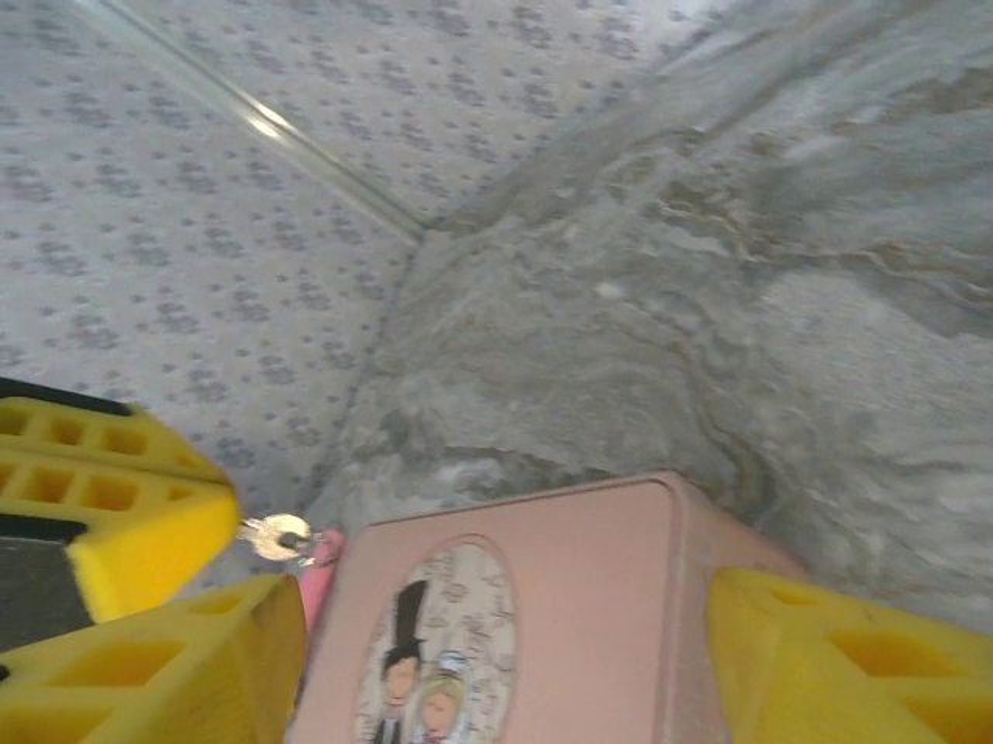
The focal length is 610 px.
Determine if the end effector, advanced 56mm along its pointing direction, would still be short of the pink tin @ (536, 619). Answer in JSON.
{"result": true}
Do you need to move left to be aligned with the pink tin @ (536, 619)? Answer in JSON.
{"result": false}
